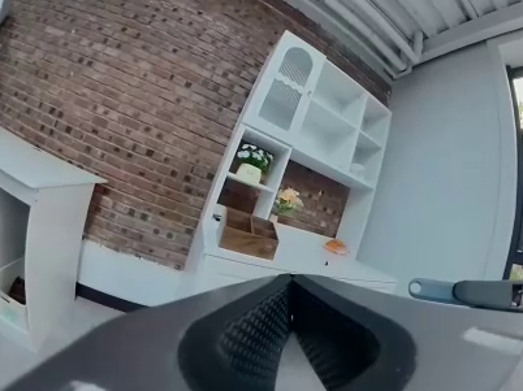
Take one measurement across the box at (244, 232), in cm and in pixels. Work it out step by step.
Physical span ≈ 18.1 cm
Opposite edges: (225, 228), (278, 241)
Span in pixels = √((278 − 225)² + (241 − 228)²) = 55 px
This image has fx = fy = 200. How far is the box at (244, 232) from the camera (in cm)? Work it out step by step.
Depth = focal length × physical span / span in pixels = 200 × 18.1 / 55 = 65.8 cm
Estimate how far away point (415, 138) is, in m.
1.53
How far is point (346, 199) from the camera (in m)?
1.63
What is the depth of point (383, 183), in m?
1.68
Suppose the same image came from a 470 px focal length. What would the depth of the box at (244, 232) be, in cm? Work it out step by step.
Depth = focal length × physical span / span in pixels = 470 × 18.1 / 55 = 154.7 cm
